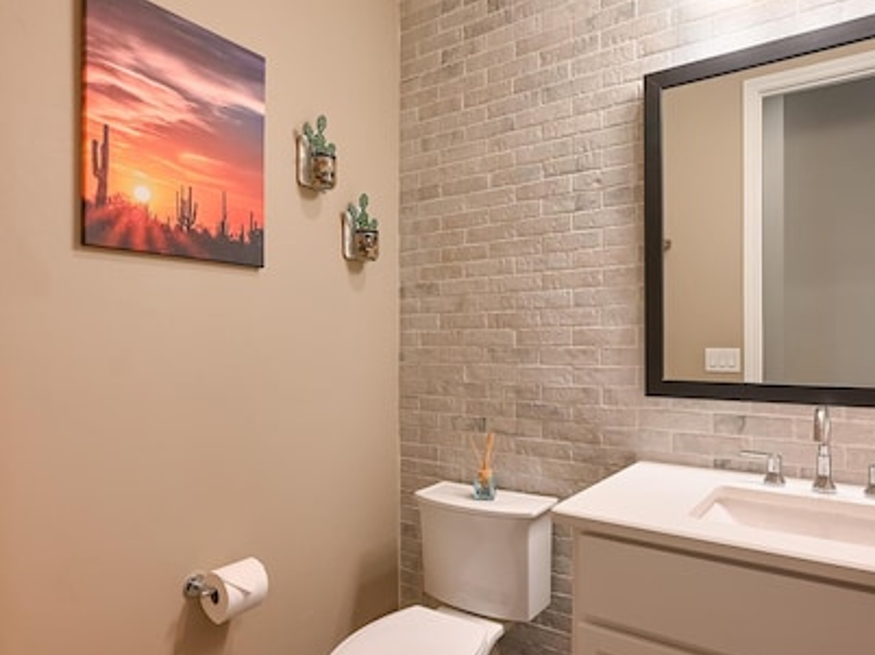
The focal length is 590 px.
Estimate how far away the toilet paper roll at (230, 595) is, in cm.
156.7
